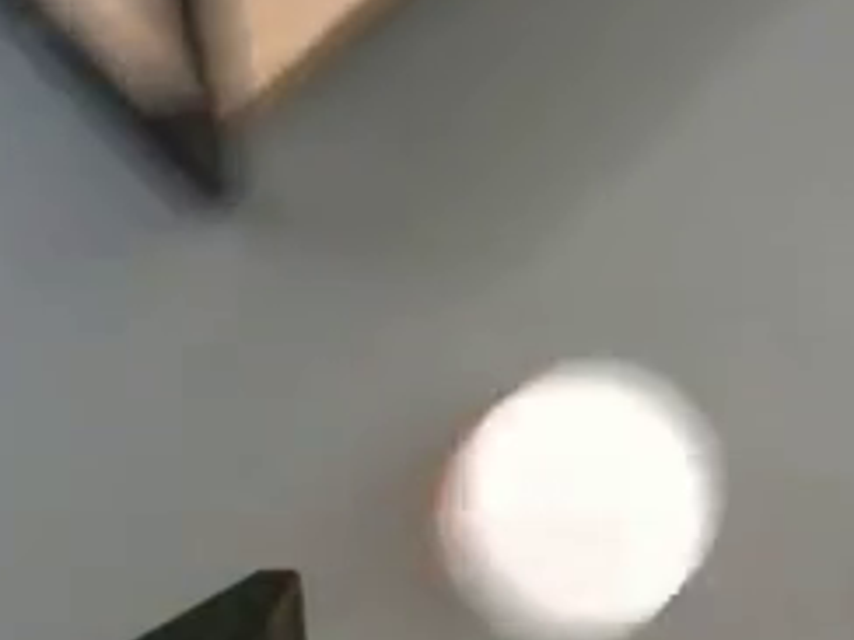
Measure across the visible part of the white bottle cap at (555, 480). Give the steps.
Actual span ≈ 4.4 cm
Opposite edges: (487, 411), (672, 597)
Span in the image = √((672 - 487)² + (597 - 411)²) = 262 px
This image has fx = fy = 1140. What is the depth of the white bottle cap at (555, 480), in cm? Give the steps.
Distance = focal length × actual span / span in the image = 1140 × 4.4 / 262 = 19.1 cm
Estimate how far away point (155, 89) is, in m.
0.197
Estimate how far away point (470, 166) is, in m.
0.258
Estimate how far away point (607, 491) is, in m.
0.192
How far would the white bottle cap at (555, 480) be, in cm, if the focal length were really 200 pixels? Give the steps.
Distance = focal length × actual span / span in the image = 200 × 4.4 / 262 = 3.4 cm
